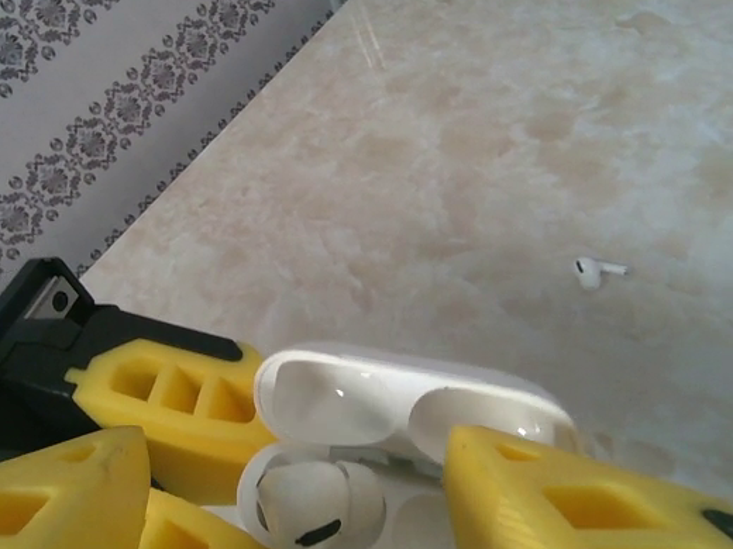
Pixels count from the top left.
**Which image direction, right or left, takes a centred tool away from the white earbud seen at x=589, y=269?**
left

**If a printed copy of the photo were rotated by 180 degrees twice, where would the white earbud seen at x=589, y=269 be, right or left?**
right

